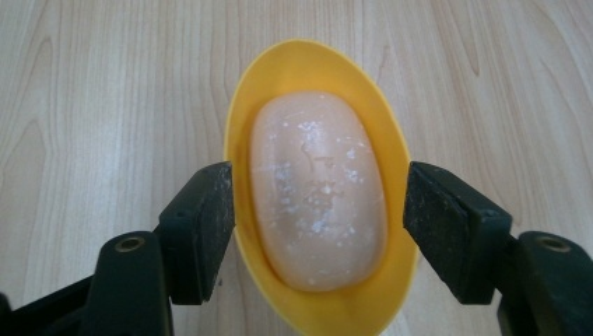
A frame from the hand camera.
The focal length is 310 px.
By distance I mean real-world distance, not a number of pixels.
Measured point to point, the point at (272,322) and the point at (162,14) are 20.5 centimeters apart.
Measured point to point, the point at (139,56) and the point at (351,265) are 18.4 centimeters apart.
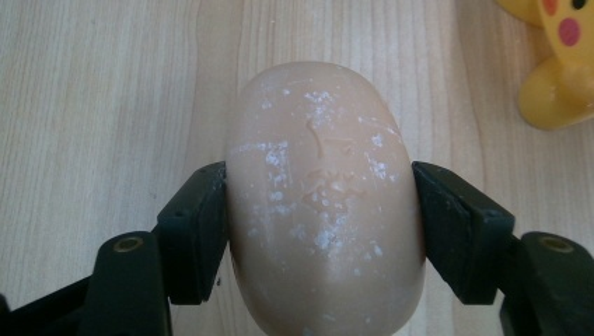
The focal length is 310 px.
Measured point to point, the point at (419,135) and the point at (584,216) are 8.2 centimeters apart.
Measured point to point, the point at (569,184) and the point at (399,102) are 8.6 centimeters apart.
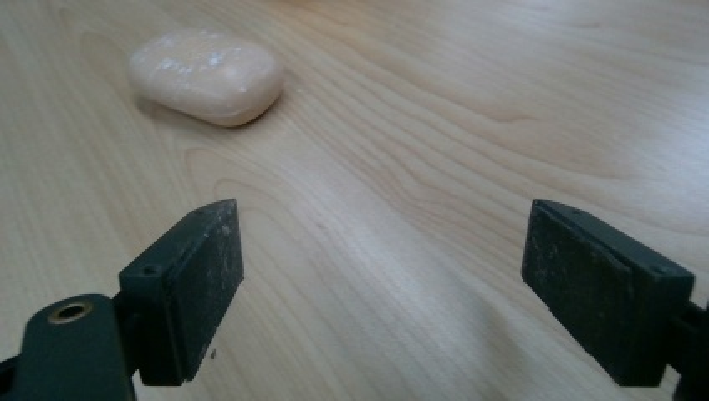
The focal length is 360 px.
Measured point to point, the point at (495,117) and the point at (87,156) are 20.6 centimeters apart.
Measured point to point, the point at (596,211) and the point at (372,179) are 8.8 centimeters apart.
